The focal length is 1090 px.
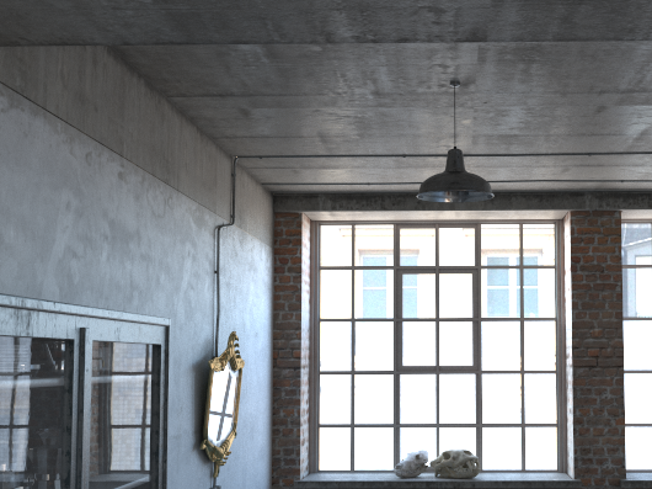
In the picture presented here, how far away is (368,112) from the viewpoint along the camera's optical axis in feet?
26.3

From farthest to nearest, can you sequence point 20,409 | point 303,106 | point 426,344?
1. point 426,344
2. point 303,106
3. point 20,409

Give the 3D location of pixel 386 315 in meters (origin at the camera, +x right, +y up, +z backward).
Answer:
(0.70, -0.82, -12.53)

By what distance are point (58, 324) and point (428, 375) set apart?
8.82 meters

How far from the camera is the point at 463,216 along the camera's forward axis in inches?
477

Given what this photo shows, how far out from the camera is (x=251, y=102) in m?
7.77

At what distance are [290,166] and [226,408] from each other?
2418mm

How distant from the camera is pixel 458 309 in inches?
490

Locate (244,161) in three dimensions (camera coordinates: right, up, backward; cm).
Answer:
(-73, 75, -1007)

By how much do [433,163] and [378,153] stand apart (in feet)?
2.24

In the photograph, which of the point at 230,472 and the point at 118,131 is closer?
the point at 118,131

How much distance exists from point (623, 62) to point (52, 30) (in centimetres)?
351

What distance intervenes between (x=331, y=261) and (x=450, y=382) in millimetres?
1954

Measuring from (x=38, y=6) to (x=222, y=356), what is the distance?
16.0 ft

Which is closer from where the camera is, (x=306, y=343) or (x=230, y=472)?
(x=230, y=472)

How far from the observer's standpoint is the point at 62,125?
223 inches

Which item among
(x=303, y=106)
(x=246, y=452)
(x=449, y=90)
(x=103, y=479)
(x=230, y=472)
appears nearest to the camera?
(x=103, y=479)

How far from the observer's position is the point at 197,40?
4647 mm

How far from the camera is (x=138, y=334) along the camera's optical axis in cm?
487

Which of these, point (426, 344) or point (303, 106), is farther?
point (426, 344)

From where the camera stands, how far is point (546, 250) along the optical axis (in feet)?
40.6

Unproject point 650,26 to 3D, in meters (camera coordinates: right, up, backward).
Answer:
(1.30, 0.88, -4.30)

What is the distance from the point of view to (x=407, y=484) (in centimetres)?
1144
